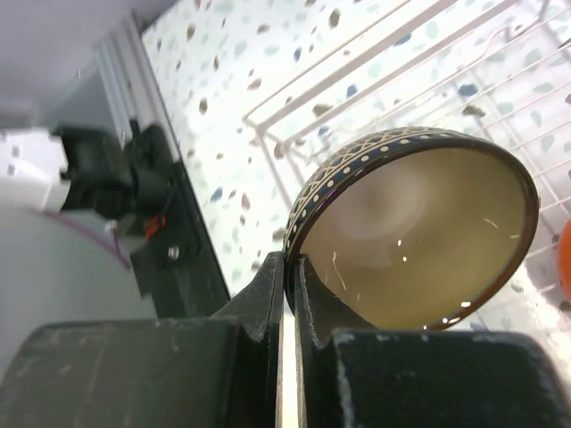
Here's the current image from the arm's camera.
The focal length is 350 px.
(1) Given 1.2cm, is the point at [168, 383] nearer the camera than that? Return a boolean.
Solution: False
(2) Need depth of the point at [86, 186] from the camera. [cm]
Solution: About 33.5cm
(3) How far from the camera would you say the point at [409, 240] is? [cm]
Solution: About 18.0cm
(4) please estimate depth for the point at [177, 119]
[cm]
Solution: About 47.9cm
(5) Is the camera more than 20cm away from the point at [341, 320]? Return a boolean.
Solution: False
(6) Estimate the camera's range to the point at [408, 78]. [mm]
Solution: About 355mm
